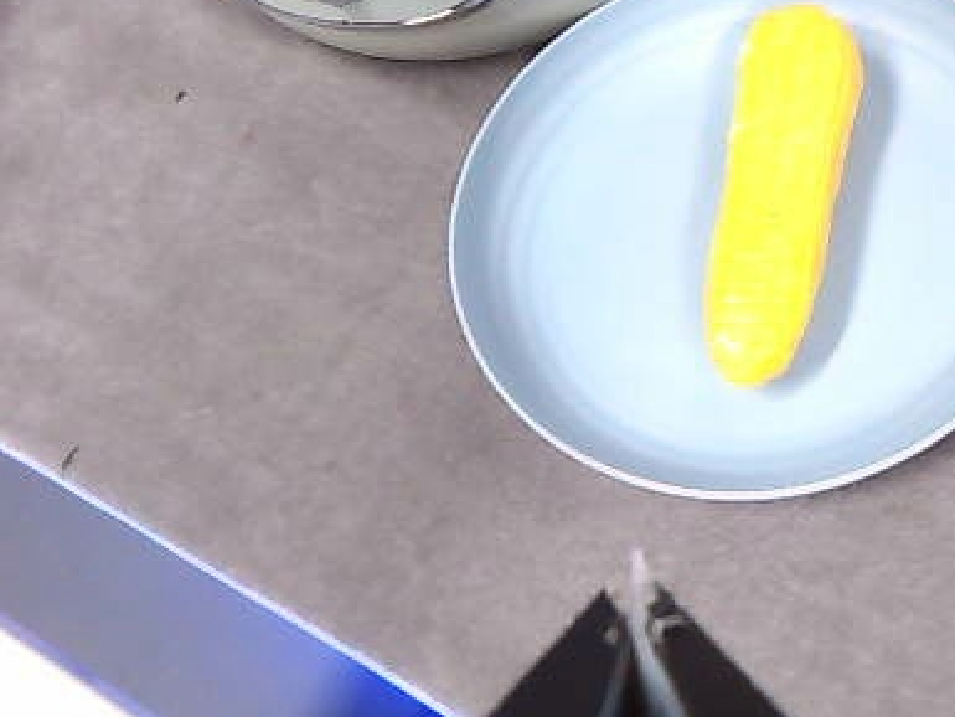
> To slip past the corn without contact, should the gripper travel along the left or right part of the frame?
left
> Within the frame, could more equal-width items be lined up side by side to the right of the corn than to its left?
no
